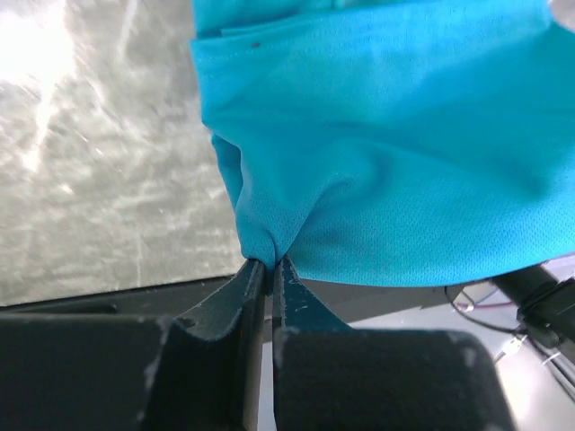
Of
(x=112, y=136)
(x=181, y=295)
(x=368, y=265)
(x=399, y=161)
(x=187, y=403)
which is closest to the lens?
(x=187, y=403)

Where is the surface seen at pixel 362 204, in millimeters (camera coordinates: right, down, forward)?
(32, -6, 150)

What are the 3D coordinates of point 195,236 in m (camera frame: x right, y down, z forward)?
(-0.074, 0.015, 0.287)

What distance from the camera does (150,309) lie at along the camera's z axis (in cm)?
31.8

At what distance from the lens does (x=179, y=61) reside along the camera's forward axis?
7.92 inches

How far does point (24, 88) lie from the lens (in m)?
0.184

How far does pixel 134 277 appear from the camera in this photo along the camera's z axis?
0.960 ft

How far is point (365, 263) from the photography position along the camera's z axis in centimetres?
14.5

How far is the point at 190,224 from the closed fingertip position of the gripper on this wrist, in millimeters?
147

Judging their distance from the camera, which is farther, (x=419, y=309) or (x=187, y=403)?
(x=419, y=309)

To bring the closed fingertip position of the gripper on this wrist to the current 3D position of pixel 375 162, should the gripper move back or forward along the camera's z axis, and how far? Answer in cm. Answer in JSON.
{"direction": "forward", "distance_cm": 1.9}

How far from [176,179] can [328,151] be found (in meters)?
0.122

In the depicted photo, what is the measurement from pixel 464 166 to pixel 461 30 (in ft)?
0.364

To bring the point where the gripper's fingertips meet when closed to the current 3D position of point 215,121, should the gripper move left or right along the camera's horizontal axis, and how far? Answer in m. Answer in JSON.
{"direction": "left", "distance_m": 0.035}

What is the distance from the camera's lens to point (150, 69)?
0.652ft

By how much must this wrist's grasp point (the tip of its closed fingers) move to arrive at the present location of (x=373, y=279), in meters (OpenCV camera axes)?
(0.042, 0.008, -0.002)

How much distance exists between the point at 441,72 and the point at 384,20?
0.170ft

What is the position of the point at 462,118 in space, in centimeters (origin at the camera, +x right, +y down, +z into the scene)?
(10.6, -6.0, 21.0)

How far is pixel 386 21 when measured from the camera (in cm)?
20.9

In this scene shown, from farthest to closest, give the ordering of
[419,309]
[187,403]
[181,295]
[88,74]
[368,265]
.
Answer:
[419,309] → [181,295] → [88,74] → [368,265] → [187,403]

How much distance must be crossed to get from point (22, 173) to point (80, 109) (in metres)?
0.056

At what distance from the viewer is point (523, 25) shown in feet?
0.752

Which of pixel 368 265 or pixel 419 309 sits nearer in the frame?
pixel 368 265

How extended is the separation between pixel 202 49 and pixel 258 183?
9.3 cm

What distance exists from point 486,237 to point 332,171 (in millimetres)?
69

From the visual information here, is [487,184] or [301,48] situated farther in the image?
[301,48]

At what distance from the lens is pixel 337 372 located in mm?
31
